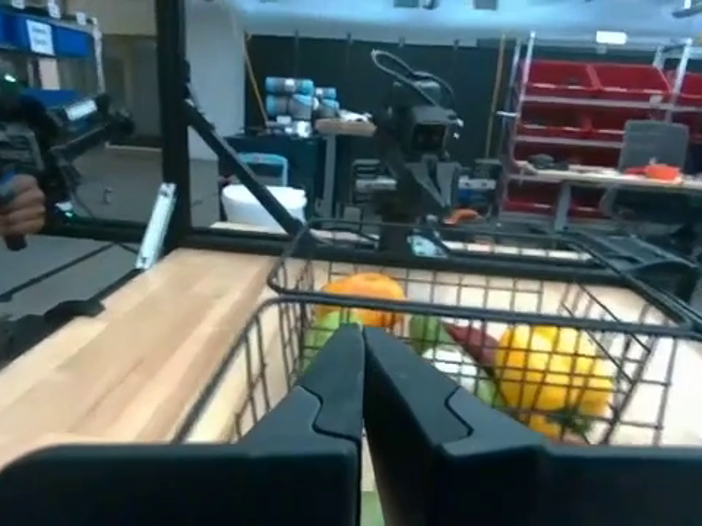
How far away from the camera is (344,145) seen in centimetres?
292.4

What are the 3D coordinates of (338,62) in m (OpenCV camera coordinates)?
(-0.107, -1.622, 3.840)

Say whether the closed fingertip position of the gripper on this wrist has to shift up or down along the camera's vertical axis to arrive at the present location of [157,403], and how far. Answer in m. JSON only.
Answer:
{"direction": "down", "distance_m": 0.098}

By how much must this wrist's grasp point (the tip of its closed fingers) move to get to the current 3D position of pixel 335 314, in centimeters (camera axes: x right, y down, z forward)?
(-1.8, 2.8, 32.0)

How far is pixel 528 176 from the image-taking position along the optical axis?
11.134 feet

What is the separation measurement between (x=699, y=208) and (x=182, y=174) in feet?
12.693

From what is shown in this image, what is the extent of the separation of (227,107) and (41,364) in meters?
4.109

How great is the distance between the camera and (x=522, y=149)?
12.862ft

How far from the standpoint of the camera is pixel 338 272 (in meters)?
0.733

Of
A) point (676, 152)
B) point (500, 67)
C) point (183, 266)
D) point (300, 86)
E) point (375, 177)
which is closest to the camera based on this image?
point (375, 177)

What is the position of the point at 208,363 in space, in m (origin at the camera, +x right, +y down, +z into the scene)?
(-0.138, 0.097, 0.450)

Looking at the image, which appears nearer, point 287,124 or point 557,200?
point 287,124

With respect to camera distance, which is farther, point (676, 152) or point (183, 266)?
point (676, 152)

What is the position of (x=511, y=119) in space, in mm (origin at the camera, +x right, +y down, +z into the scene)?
(1261, -1142, 3858)

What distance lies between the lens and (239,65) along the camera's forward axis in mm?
4077

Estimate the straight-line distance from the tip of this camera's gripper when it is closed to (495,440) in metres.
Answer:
0.051

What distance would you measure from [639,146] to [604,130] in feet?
1.602

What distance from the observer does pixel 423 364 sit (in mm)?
86

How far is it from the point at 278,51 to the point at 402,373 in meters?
4.217

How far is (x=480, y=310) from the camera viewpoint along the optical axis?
308mm

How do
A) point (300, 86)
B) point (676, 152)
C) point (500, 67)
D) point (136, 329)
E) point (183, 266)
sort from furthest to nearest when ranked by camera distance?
point (500, 67) > point (676, 152) > point (300, 86) > point (183, 266) > point (136, 329)

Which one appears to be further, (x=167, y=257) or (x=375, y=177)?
(x=167, y=257)

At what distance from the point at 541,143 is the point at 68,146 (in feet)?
12.430

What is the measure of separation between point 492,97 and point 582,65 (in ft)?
2.315

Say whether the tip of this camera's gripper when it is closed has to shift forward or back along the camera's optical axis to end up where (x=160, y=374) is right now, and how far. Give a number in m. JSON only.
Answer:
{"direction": "forward", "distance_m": 0.314}

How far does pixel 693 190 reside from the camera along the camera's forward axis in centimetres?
302.9

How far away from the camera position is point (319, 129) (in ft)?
9.398
